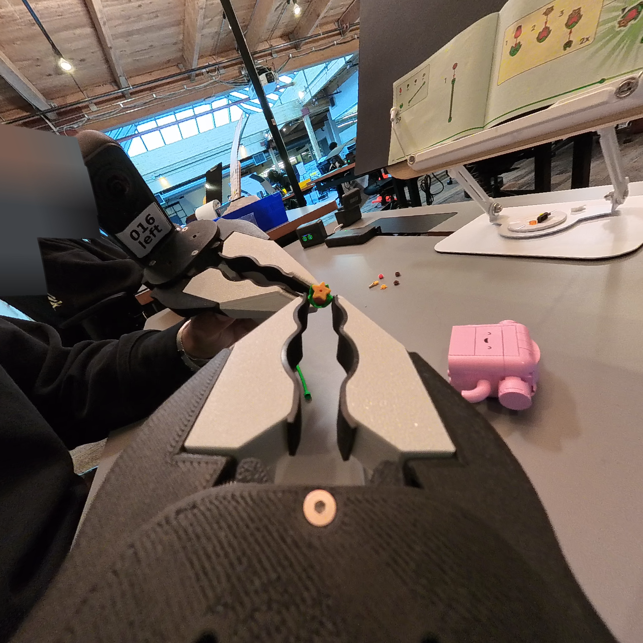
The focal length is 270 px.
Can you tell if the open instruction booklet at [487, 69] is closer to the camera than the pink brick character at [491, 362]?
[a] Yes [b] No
b
